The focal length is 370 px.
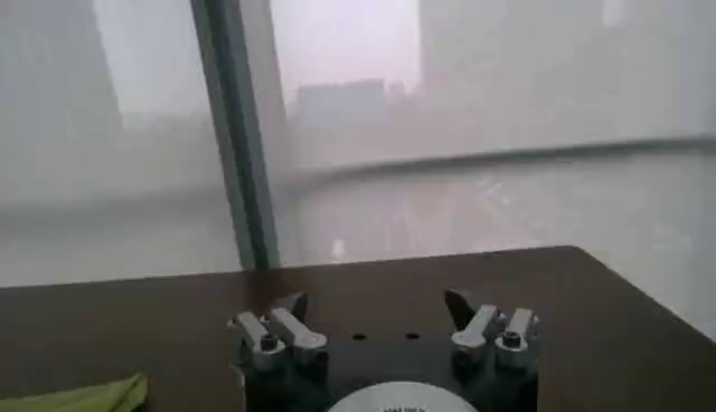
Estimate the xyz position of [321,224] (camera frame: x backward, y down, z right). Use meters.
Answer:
(-0.843, 0.030, -0.090)

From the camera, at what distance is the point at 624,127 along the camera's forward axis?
0.717m

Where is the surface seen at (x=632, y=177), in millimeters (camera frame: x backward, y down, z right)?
(-741, -70, 559)

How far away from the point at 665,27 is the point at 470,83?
349mm

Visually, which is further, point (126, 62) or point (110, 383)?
point (126, 62)

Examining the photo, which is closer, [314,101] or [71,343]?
[71,343]

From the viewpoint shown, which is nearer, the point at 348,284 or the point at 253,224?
the point at 348,284

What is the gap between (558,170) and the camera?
76.7 centimetres

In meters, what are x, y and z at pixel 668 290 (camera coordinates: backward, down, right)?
(-0.795, 0.174, 0.680)

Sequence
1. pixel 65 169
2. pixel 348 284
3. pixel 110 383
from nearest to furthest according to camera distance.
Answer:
1. pixel 110 383
2. pixel 348 284
3. pixel 65 169

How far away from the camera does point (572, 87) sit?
0.708 m

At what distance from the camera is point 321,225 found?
2.767 feet

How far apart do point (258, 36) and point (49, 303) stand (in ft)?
2.101

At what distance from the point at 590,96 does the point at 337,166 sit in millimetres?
526

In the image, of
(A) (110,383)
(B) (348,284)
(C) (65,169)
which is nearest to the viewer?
(A) (110,383)

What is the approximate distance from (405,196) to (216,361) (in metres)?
0.511

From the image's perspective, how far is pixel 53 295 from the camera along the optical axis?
2.247 feet

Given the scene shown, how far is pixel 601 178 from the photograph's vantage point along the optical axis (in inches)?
29.52

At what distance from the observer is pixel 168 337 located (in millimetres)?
514

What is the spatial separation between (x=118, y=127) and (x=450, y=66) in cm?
72.0

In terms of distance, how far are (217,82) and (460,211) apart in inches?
23.45

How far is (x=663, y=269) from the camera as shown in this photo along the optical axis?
2.562ft

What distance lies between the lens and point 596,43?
673 millimetres
